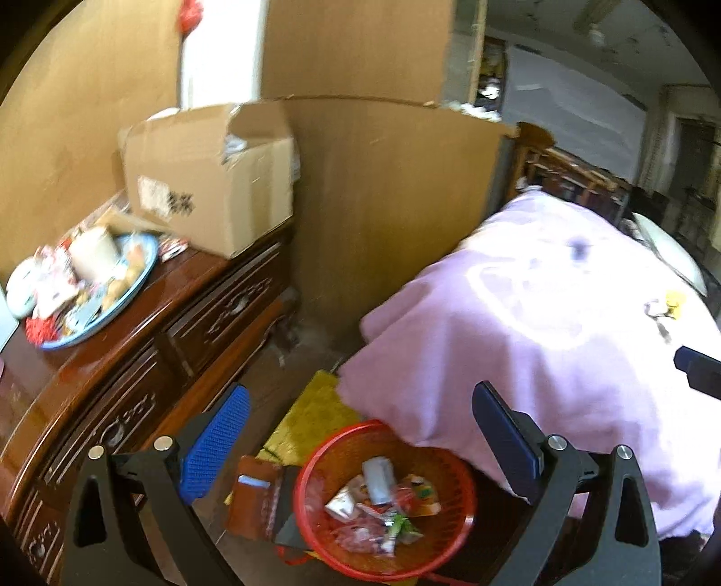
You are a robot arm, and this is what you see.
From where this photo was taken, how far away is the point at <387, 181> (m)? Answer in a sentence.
From the look of it, the point at <387, 181> is 0.506 meters from the camera.
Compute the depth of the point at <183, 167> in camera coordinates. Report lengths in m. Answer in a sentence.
The point at <183, 167> is at a depth of 0.351 meters.
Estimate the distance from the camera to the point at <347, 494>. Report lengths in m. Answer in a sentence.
From the viewpoint of this photo, the point at <347, 494> is 0.367 meters away.
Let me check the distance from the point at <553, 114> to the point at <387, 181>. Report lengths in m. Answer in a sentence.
A straight line from the point at <553, 114> to the point at <387, 181> would be 3.290 meters long.
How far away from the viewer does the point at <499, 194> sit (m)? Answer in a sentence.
The distance between the lens and the point at <499, 194> is 0.449 meters.
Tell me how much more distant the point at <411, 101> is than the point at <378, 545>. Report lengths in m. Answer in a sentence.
The extra depth of the point at <411, 101> over the point at <378, 545> is 0.117 meters.
